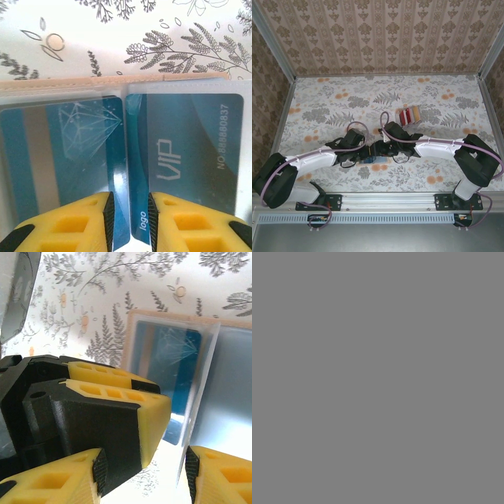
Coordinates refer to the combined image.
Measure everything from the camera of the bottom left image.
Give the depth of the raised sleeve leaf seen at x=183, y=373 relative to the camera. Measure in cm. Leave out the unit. 15.1
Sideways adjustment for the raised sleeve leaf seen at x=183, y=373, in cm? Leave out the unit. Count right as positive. 2.9
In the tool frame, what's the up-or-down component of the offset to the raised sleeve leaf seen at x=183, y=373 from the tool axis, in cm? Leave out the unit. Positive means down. -1.1
